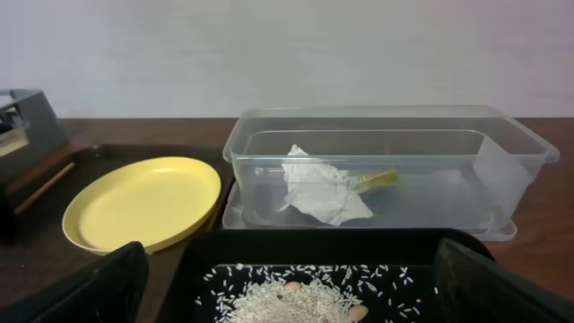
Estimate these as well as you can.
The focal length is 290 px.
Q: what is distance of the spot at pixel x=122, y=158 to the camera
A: That's 19.0 inches.
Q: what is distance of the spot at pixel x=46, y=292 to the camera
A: That's 2.6 inches.
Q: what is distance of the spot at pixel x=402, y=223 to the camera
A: That's 12.9 inches.
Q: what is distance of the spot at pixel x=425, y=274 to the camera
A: That's 10.7 inches.
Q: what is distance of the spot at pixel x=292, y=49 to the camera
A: That's 21.3 inches.
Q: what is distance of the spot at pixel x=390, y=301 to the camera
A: That's 9.8 inches.
